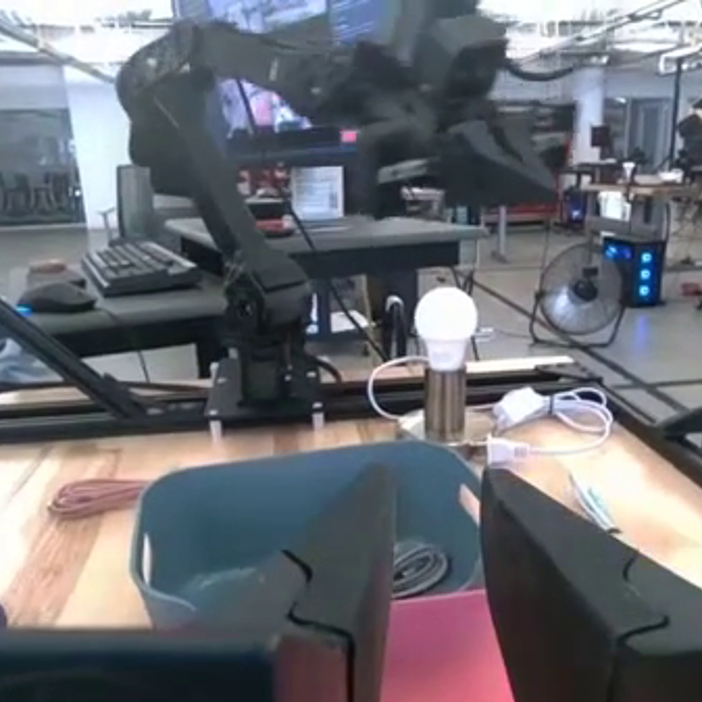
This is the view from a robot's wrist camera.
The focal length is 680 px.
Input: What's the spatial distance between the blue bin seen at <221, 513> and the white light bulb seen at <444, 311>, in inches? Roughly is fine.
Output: 11 inches
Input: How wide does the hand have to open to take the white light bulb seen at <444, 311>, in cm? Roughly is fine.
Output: 5 centimetres
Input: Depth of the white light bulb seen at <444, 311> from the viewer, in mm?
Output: 607 millimetres
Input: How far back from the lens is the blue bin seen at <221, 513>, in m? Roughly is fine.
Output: 0.45 metres
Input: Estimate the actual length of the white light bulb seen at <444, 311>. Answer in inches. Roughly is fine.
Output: 3 inches
